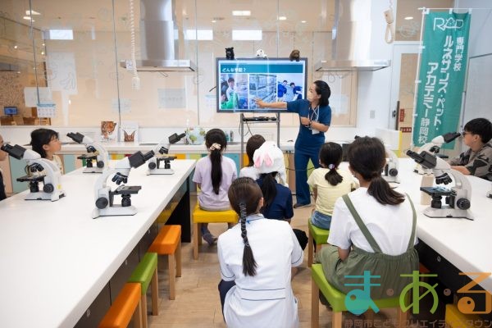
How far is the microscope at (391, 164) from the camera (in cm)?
260.9
